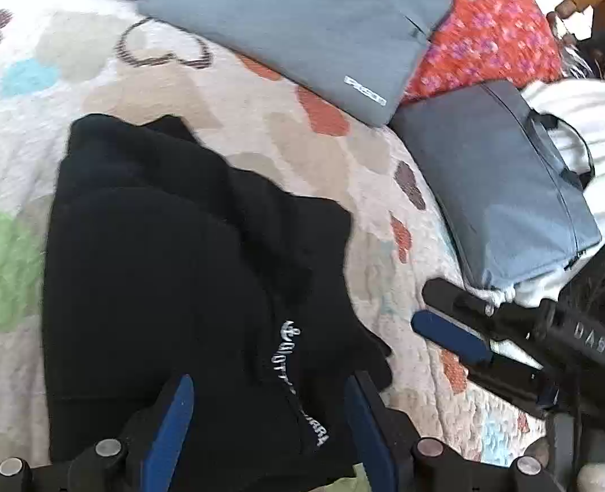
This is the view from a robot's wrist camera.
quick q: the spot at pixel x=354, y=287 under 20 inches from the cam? Yes.
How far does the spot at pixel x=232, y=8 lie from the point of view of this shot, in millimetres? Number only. 342
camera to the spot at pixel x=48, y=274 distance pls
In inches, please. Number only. 4.5
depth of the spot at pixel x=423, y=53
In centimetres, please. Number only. 47.7
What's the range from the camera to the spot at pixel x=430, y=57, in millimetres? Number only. 530
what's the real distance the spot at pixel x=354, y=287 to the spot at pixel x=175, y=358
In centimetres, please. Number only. 20.3
